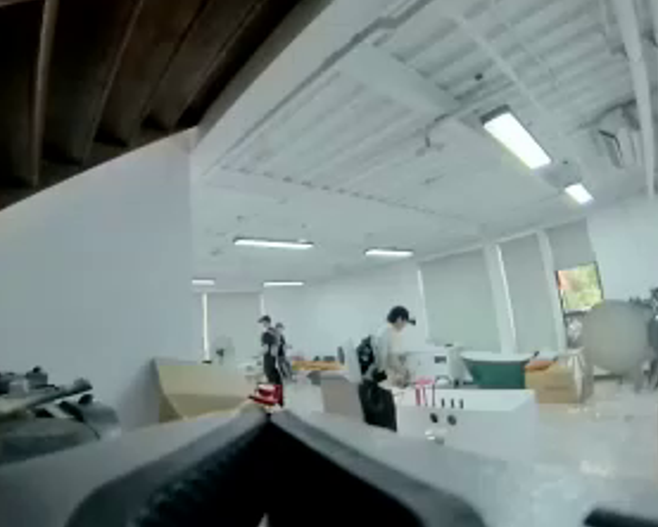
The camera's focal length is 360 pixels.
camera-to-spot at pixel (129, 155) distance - 5.7 feet
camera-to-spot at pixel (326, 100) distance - 7.1 feet
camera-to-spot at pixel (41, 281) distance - 4.4 feet
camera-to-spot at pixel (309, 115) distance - 7.5 feet
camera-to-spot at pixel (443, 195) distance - 14.4 feet
